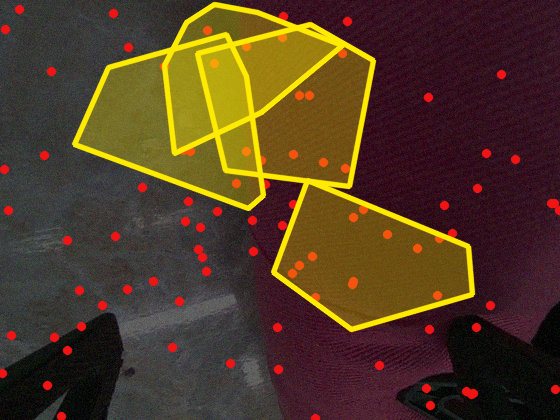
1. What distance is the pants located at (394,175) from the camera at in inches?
2.8
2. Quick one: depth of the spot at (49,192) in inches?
4.8
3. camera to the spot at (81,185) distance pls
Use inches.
4.9
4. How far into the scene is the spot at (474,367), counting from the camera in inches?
3.2
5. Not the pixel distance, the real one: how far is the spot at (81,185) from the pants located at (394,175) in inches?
4.3
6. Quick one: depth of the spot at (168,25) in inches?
4.6
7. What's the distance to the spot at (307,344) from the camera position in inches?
4.2
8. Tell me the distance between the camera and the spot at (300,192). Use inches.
3.3
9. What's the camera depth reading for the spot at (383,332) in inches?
3.8
